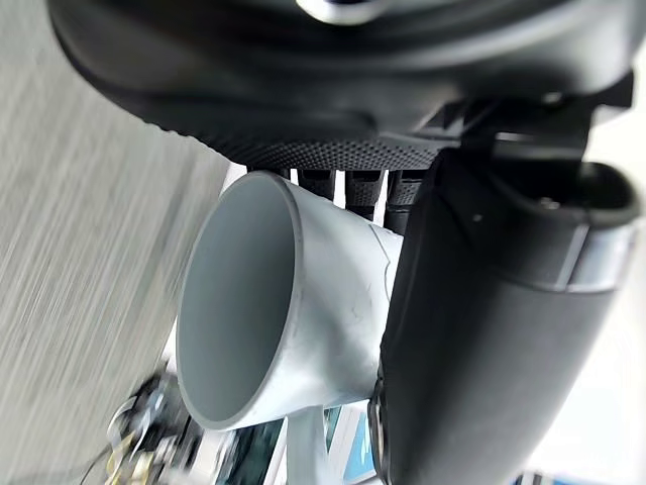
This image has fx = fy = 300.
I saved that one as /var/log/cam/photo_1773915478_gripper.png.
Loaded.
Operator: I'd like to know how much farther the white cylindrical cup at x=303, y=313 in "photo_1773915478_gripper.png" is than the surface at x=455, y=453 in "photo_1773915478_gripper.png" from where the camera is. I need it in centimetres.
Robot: About 2.0 cm further away.
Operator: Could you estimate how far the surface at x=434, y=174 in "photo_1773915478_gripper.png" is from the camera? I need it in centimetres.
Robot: That's 4.9 cm.
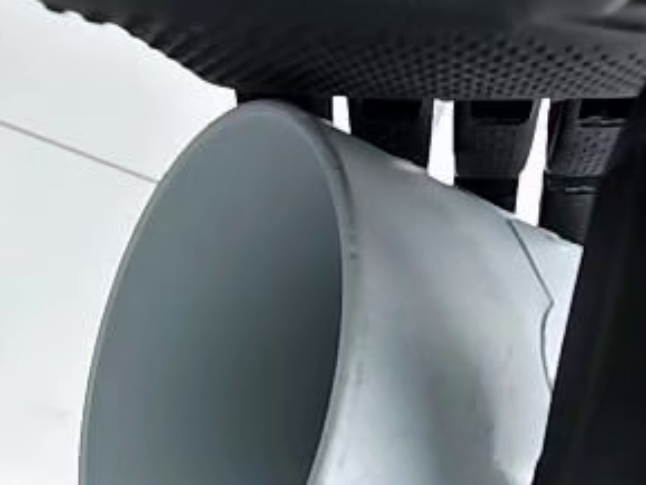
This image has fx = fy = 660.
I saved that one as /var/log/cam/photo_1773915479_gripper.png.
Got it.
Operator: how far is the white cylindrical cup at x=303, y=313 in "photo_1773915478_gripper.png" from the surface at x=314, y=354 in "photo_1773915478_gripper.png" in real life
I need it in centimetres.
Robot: 1.3 cm
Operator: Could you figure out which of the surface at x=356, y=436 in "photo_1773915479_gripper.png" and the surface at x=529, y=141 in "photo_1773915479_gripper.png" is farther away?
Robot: the surface at x=529, y=141 in "photo_1773915479_gripper.png"
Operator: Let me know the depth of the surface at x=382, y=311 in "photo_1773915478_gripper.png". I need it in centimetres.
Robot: 9.1 cm from the camera.
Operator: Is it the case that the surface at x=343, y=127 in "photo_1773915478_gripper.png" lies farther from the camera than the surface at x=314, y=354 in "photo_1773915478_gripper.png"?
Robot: No.
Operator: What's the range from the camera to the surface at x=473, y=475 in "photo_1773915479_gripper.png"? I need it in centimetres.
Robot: Close to 8.2 cm.
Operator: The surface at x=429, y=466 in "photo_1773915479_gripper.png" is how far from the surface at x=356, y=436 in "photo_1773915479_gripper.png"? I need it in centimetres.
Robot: I'd say 1.3 cm.
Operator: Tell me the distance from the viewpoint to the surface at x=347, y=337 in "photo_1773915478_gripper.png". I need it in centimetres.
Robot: 8.0 cm.
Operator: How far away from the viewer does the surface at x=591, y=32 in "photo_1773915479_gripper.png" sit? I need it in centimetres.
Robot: Approximately 6.3 cm.
